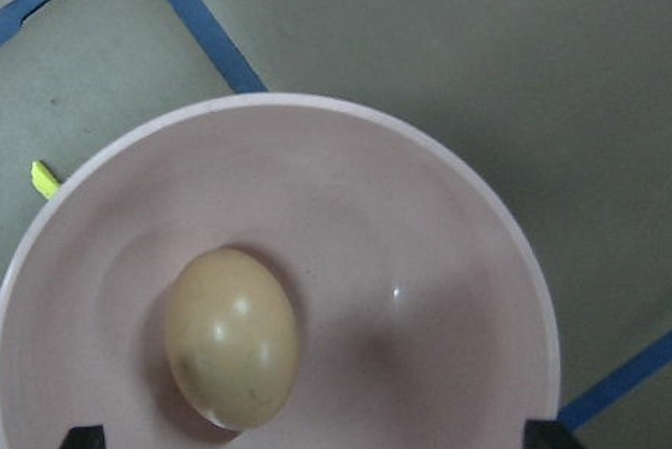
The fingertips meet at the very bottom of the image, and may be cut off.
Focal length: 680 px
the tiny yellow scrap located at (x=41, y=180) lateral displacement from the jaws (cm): 8.9 left
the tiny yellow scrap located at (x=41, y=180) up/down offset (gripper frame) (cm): 5.4 up
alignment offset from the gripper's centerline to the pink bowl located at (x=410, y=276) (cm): 3.7 right, 2.4 up
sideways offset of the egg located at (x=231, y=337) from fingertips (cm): 2.1 left
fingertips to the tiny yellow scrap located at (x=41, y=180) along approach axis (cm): 8.6
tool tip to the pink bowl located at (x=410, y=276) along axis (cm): 6.6
